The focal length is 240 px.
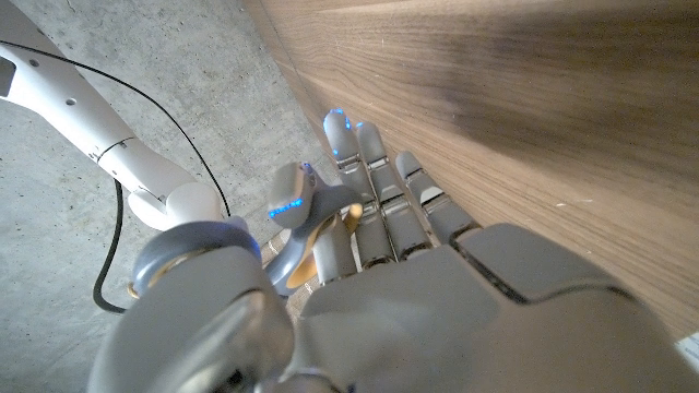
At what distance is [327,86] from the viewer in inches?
18.01

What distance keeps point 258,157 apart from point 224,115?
0.537ft

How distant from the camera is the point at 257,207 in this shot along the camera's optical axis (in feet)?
3.140

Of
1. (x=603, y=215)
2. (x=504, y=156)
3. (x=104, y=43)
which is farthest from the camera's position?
(x=104, y=43)

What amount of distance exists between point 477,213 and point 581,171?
123 millimetres

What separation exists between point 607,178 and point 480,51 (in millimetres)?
93

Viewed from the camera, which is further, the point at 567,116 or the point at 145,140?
the point at 145,140

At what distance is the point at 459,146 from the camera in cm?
21.8

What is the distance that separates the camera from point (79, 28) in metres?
0.558

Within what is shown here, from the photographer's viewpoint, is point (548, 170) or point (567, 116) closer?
point (567, 116)

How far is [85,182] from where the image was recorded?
69.6 centimetres

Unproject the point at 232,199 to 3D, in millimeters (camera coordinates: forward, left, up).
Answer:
(899, 413, 12)

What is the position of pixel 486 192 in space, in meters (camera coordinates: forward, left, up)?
(0.223, -0.130, 0.009)

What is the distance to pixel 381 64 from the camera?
0.821ft

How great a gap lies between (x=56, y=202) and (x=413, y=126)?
985mm

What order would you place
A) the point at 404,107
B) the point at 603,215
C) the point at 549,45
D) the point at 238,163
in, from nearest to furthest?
the point at 549,45 → the point at 603,215 → the point at 404,107 → the point at 238,163

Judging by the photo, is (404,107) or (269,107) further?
(269,107)

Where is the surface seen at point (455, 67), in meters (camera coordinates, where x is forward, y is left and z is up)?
(0.169, -0.078, 0.087)

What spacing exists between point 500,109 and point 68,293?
125.7 centimetres

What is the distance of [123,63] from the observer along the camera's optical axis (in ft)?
2.019

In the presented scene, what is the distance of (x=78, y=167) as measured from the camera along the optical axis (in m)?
0.672

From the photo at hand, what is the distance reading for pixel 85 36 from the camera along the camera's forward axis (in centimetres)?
56.8
